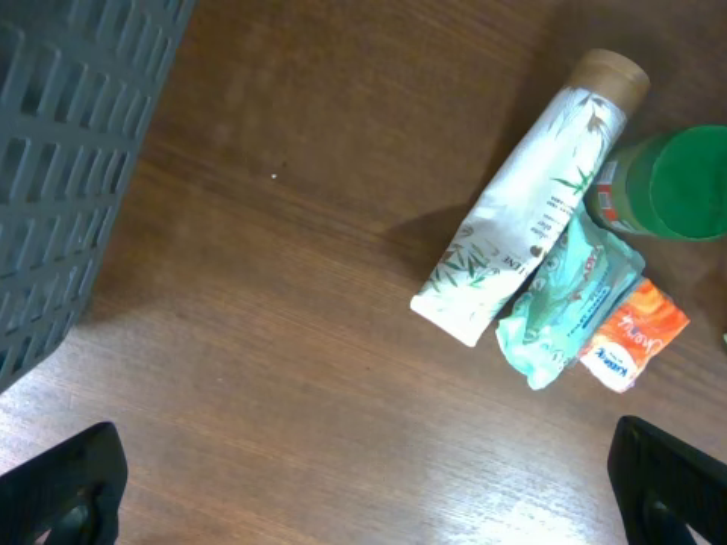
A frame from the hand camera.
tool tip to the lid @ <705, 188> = 280 mm
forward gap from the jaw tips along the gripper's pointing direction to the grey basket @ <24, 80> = 113 mm
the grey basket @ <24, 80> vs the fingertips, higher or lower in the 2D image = higher
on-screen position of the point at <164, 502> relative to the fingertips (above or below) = below
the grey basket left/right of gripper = left
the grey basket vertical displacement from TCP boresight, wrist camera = up by 58 mm
